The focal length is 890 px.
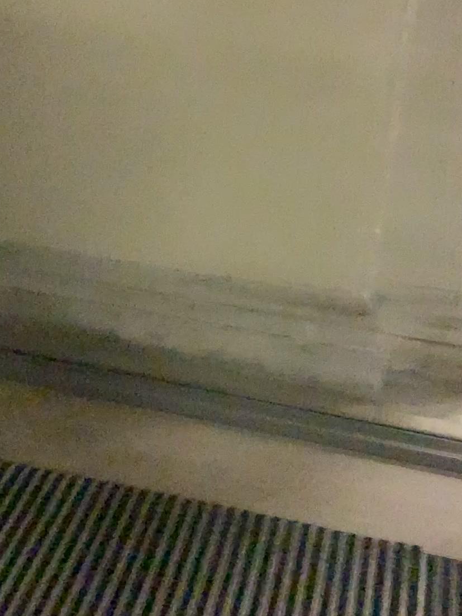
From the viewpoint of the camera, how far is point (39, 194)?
7.49 feet

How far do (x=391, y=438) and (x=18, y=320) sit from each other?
1.03m

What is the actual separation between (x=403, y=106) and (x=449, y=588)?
1029 millimetres

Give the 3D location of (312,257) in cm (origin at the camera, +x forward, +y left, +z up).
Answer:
(219, -20, 12)

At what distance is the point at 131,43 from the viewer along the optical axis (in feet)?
6.56

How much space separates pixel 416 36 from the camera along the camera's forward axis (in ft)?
6.28

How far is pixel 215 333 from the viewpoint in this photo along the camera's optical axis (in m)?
2.31

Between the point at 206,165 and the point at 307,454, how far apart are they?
0.72 meters

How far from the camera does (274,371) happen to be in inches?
91.1

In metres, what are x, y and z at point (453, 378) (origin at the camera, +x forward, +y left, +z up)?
(2.31, -0.57, -0.18)

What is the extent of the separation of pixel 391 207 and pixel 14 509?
1.10 m

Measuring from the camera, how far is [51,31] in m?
2.03

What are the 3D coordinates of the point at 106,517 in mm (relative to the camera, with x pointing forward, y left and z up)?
(1910, 262, -436)

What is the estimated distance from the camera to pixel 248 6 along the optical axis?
1.88 meters

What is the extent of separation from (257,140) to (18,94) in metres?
0.61

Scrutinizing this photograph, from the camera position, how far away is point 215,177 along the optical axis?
7.01 feet

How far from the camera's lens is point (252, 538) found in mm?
1884
